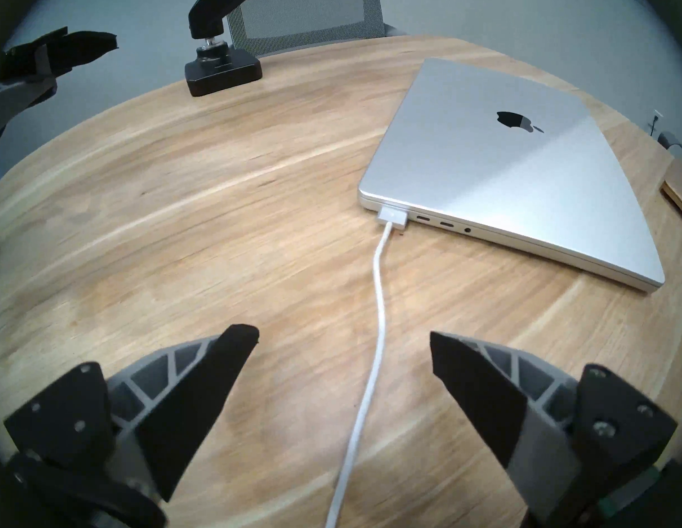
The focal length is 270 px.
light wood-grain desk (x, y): <181, 206>
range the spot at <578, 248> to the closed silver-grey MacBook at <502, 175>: 7.2 cm
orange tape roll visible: nope
